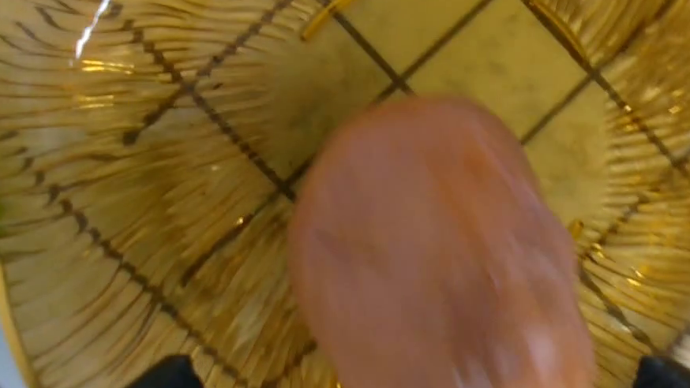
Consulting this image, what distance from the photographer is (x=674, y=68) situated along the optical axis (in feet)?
0.733

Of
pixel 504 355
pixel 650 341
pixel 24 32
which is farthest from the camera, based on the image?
pixel 650 341

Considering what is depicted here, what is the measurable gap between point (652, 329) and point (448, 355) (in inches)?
3.60

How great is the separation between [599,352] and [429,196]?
90 mm

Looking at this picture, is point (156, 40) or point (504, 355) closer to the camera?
point (504, 355)

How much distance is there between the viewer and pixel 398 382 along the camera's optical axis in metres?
0.160

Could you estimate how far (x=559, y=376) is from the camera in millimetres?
165

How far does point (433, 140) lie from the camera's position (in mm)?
165

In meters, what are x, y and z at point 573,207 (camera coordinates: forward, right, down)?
(0.216, 0.071, 0.004)

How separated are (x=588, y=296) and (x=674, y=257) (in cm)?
3.0

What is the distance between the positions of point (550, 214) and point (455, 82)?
0.196 feet

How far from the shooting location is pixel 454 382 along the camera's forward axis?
0.157m

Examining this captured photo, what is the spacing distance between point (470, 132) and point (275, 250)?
7.1 cm

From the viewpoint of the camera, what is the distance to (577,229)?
0.215m

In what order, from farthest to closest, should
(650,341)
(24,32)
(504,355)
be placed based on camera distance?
(650,341)
(24,32)
(504,355)

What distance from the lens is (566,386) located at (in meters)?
0.167

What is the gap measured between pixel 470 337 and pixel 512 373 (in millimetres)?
14

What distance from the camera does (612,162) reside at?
0.219 m

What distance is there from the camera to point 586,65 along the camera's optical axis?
22.2 cm

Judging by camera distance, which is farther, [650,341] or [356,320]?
[650,341]

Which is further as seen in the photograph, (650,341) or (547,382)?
(650,341)

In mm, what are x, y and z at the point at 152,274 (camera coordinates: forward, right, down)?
(198, -52, 22)

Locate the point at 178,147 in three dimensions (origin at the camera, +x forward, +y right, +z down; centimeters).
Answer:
(20.8, -4.7, -1.3)
